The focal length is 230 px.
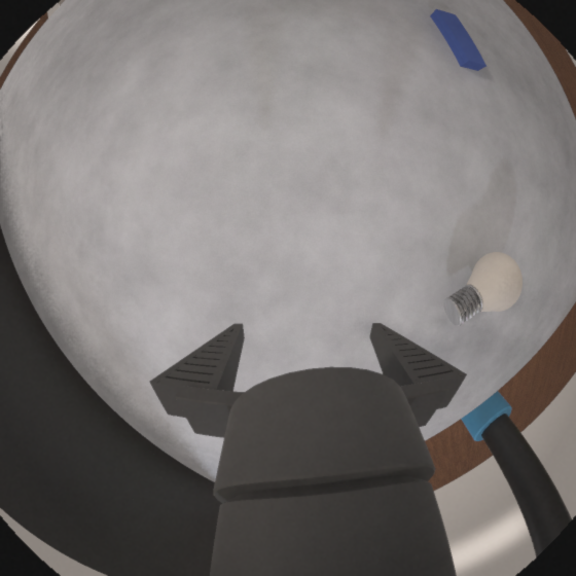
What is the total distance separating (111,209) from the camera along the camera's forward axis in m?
0.148

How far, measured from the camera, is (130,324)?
0.608 feet

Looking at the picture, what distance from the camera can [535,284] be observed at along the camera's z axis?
0.539ft

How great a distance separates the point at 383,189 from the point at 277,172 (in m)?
0.076

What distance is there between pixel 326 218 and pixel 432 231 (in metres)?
0.088

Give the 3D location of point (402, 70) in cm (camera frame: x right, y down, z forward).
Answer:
(9.3, -17.5, 10.7)

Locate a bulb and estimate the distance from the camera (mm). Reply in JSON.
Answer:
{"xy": [487, 288], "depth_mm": 129}

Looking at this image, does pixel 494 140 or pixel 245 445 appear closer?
pixel 245 445

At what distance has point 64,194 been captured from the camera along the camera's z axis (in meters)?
0.139

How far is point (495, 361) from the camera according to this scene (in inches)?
7.91

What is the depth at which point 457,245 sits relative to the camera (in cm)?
15.5

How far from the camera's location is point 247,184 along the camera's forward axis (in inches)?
5.72

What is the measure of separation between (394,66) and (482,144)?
10.4cm

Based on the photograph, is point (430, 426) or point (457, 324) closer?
point (457, 324)

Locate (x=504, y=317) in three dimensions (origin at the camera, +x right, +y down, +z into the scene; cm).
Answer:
(25.2, 3.4, 17.9)

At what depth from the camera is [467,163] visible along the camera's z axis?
0.130 metres

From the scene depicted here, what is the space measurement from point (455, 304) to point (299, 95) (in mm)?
191
